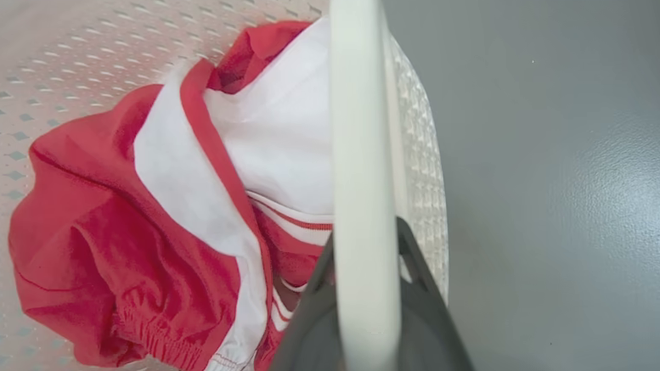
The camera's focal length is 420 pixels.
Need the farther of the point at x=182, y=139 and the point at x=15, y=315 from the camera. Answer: the point at x=15, y=315
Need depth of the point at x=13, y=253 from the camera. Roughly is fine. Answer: about 9 in
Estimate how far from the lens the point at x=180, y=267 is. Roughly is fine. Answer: about 9 in
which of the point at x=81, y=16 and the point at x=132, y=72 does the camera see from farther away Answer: the point at x=132, y=72
